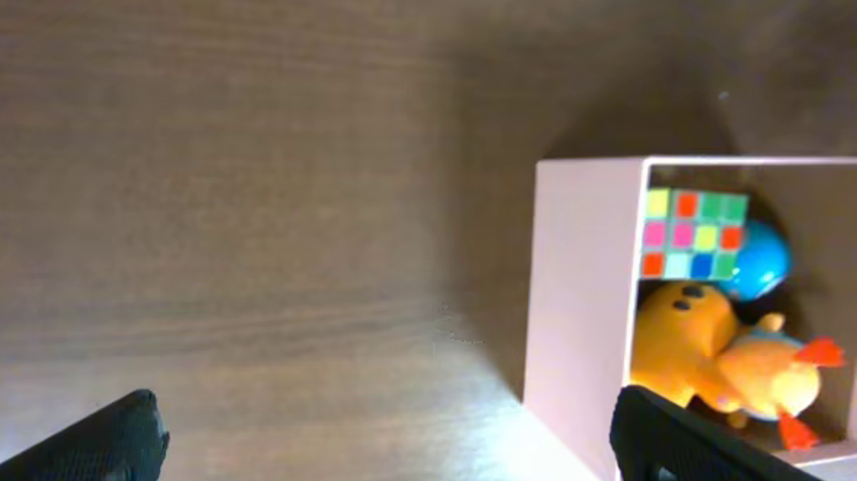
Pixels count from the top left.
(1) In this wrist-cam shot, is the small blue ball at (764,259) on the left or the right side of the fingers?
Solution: Right.
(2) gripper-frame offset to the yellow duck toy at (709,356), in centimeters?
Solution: The TCP reaches the yellow duck toy at (709,356) after a tool-frame translation of 20.5 centimeters right, 12.5 centimeters down and 17.1 centimeters forward.
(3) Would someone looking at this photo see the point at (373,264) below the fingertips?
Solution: No.
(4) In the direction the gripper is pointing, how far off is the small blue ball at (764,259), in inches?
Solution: 8.2 inches ahead.
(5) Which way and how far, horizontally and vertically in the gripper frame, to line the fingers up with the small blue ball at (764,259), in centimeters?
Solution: In the end effector's frame, pointing the fingers straight at the small blue ball at (764,259) calls for a shift of 25.0 centimeters right and 7.4 centimeters down.
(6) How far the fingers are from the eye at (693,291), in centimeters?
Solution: I'd put it at 30.5 centimeters.
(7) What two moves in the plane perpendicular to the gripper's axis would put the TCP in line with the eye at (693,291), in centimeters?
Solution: To line the gripper up with the eye at (693,291) in its own frame, it should move 20.5 centimeters right and 9.6 centimeters down.
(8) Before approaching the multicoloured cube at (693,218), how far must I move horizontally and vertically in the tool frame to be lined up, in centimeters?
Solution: It's 19.1 centimeters right and 4.3 centimeters down in the gripper's frame.
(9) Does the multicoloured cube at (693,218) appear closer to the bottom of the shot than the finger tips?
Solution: No.
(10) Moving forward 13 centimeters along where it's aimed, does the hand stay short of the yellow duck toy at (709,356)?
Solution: yes
